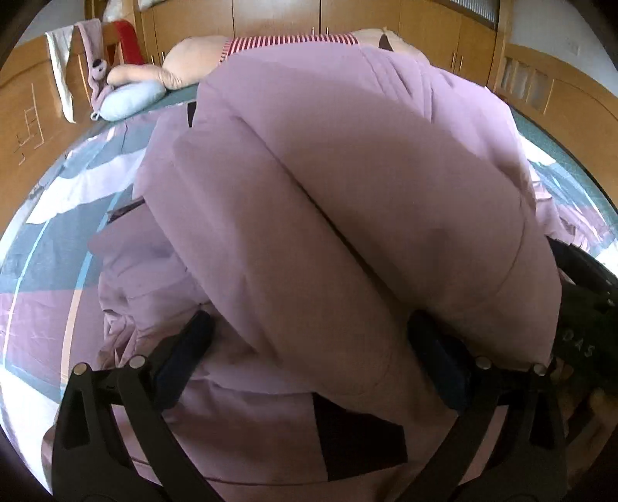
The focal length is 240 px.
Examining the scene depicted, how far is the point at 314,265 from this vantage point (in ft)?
0.276

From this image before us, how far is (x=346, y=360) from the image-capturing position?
0.258ft

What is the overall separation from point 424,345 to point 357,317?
0.110ft

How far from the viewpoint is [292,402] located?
9.1 centimetres

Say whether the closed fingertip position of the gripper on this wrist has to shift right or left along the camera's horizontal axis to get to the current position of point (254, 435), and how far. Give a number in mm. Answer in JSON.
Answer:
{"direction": "left", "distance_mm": 24}

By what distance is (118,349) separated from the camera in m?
0.097

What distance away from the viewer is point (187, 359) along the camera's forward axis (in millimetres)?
77

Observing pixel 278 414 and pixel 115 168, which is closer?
pixel 278 414

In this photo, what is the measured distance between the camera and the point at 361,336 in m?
0.080

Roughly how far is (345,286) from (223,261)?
0.048 m

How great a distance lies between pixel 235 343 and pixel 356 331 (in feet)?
0.182

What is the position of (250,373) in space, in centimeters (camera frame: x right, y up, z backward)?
(-2.6, -5.5, -9.1)

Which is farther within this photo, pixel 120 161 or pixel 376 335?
pixel 120 161

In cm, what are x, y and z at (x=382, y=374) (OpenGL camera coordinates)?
(2.8, -4.8, -7.8)

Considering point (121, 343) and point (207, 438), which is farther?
point (121, 343)

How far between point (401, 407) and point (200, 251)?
10.8cm

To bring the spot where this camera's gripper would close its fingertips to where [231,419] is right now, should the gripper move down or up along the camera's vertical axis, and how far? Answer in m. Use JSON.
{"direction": "down", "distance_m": 0.045}

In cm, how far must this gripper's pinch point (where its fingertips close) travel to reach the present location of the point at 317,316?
5.0

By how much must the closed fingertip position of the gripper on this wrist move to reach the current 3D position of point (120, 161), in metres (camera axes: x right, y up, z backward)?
(-0.335, 0.187, -0.172)

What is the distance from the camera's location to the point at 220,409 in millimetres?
86

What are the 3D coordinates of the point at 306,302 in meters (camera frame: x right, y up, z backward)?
(-0.001, -0.020, -0.082)

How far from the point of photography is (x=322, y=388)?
8.2 centimetres

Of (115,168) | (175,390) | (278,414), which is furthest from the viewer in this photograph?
(115,168)

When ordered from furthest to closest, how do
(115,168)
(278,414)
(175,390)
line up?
(115,168) > (278,414) > (175,390)

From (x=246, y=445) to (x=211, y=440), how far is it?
17 millimetres

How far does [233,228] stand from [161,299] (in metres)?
0.067

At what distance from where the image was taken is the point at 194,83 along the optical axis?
2.082ft
